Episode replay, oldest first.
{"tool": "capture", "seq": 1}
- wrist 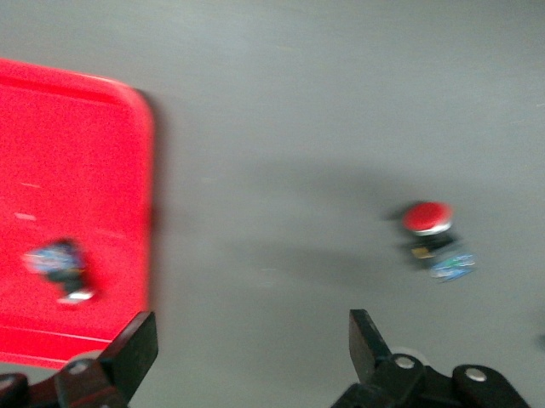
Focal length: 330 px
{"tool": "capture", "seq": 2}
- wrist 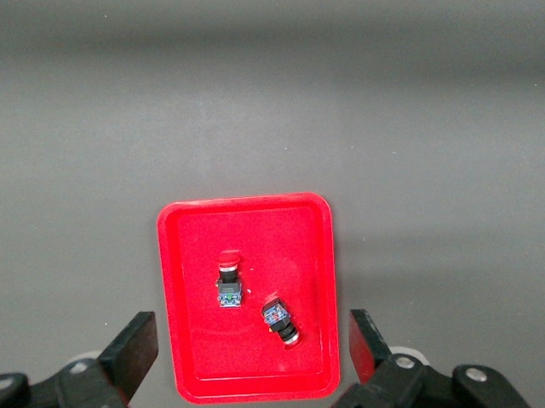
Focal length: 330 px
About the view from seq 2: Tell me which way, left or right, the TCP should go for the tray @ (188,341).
left
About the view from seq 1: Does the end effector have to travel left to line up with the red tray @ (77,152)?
yes
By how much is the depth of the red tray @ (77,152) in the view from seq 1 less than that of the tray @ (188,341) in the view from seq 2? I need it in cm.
22 centimetres
